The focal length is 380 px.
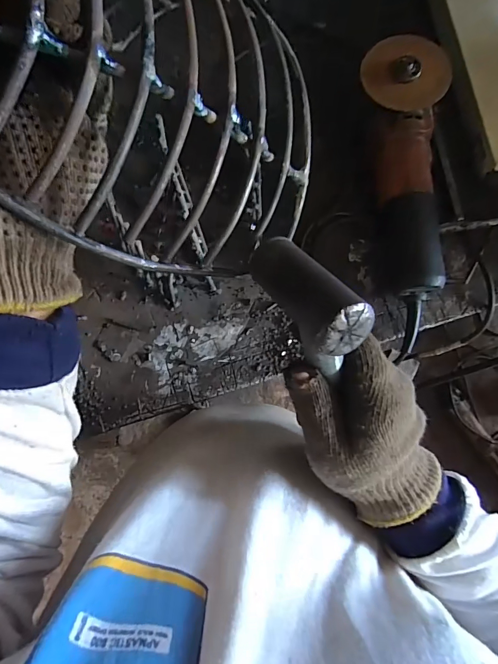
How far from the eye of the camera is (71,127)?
15.1cm

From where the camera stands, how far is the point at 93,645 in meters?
0.16

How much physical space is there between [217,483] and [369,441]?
10.7 cm

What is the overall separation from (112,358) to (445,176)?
1.491ft

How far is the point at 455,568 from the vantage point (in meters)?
0.25

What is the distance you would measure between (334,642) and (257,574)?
0.05 meters

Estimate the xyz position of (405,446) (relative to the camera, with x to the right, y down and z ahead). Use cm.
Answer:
(9.9, 7.3, 24.2)

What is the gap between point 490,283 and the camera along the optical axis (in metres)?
0.45

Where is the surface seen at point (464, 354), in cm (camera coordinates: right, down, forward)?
(75.5, 8.0, 134.4)

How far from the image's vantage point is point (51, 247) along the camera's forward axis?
0.18 meters

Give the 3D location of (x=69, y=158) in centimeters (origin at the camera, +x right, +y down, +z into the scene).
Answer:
(-8.0, -7.7, 17.1)

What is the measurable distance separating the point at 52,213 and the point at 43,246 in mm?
16

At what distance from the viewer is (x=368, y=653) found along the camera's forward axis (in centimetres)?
17.8

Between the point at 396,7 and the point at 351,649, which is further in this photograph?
the point at 396,7

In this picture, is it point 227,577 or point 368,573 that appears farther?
point 368,573

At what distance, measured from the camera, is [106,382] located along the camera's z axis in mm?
424

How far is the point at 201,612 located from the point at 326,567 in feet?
0.29

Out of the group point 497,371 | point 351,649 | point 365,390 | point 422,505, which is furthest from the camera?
point 497,371

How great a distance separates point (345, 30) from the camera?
0.52m

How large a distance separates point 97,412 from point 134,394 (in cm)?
4.3

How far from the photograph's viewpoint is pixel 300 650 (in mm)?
184

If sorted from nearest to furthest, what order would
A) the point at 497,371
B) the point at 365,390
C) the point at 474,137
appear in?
the point at 365,390, the point at 474,137, the point at 497,371

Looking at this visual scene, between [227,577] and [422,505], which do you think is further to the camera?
[422,505]
